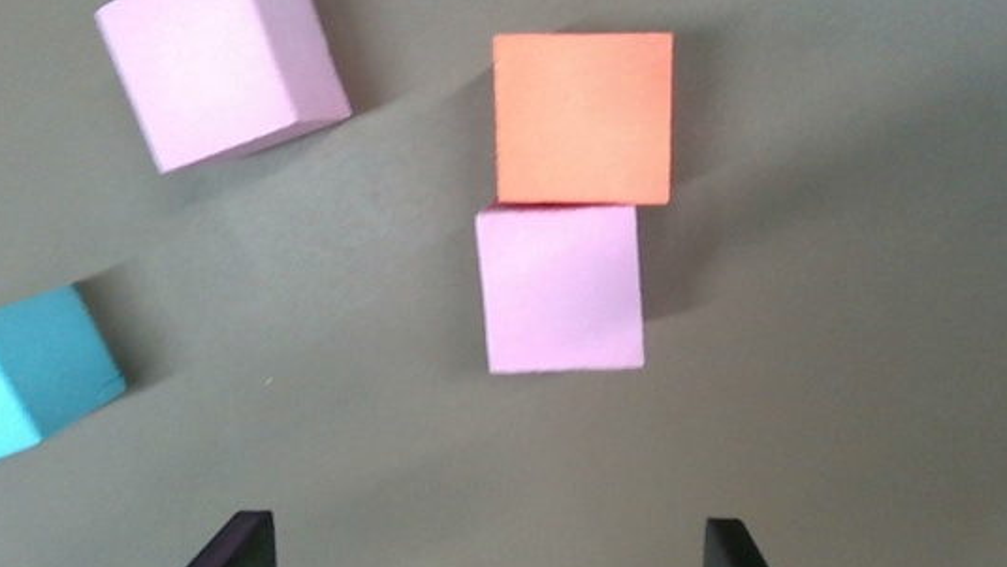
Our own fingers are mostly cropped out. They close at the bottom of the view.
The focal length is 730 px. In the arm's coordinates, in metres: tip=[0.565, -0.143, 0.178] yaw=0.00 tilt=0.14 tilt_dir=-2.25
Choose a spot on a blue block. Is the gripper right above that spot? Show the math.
Blue block: pixel (23, 370)
Where the gripper would land: (537, 378)
Error right in the image ≈ -0.225 m
Error up in the image ≈ -0.002 m
Image right, in the arm's axes = (cos(yaw), sin(yaw)) = (cos(0.00), sin(0.00)) = (1.000, 0.000)
Image up, in the arm's axes = (-sin(yaw), cos(yaw)) = (0.000, 1.000)
Move = error right × image right + error up × image up = -0.225 × (1.000, 0.000) + (-0.002) × (0.000, 1.000) = (-0.225, -0.002) m
Target = tip + move = (0.565, -0.143) + (-0.225, -0.002) = (0.340, -0.145) m
Distance to move = √((-0.225)² + (-0.002)²) = 0.225 m
Lined up (within 0.02 m)? 0.225 ≥ 0.02, so no
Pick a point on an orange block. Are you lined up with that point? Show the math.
Orange block: pixel (582, 97)
Where the gripper would land: (537, 378)
Error right in the image ≈ 0.018 m
Error up in the image ≈ 0.106 m
Image right, in the arm's axes = (cos(yaw), sin(yaw)) = (cos(0.00), sin(0.00)) = (1.000, 0.000)
Image up, in the arm's axes = (-sin(yaw), cos(yaw)) = (0.000, 1.000)
Move = error right × image right + error up × image up = 0.018 × (1.000, 0.000) + 0.106 × (0.000, 1.000) = (0.018, 0.106) m
Target = tip + move = (0.565, -0.143) + (0.018, 0.106) = (0.583, -0.037) m
Distance to move = √(0.018² + 0.106²) = 0.108 m
Lined up (within 0.02 m)? 0.108 ≥ 0.02, so no
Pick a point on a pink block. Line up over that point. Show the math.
Pink block: pixel (219, 53)
Where the gripper would land: (537, 378)
Error right in the image ≈ -0.115 m
Error up in the image ≈ 0.125 m
Image right, in the arm's axes = (cos(yaw), sin(yaw)) = (cos(0.00), sin(0.00)) = (1.000, 0.000)
Image up, in the arm's axes = (-sin(yaw), cos(yaw)) = (0.000, 1.000)
Move = error right × image right + error up × image up = -0.115 × (1.000, 0.000) + 0.125 × (0.000, 1.000) = (-0.115, 0.125) m
Target = tip + move = (0.565, -0.143) + (-0.115, 0.125) = (0.450, -0.018) m
Distance to move = √((-0.115)² + 0.125²) = 0.170 m
Lined up before moving (within 0.02 m)? 0.170 ≥ 0.02, so no
